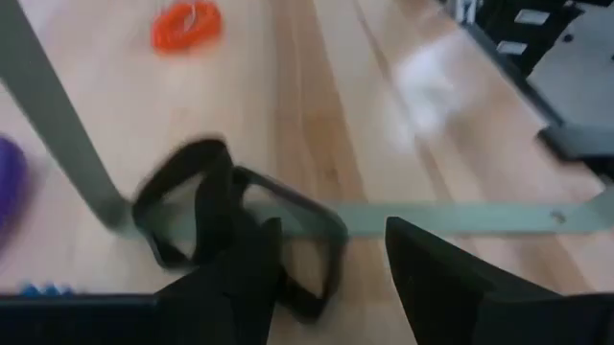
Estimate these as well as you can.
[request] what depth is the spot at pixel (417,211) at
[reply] About 13.7 centimetres.
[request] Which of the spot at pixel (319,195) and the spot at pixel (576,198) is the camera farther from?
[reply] The spot at pixel (576,198).
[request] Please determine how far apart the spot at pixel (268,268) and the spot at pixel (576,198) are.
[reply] About 16.7 centimetres.
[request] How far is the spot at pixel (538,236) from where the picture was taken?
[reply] About 13.9 centimetres.
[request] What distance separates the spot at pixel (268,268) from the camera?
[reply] About 8.2 centimetres.
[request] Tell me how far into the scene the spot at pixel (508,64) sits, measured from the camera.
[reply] About 25.4 centimetres.
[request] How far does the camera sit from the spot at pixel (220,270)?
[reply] About 6.7 centimetres.
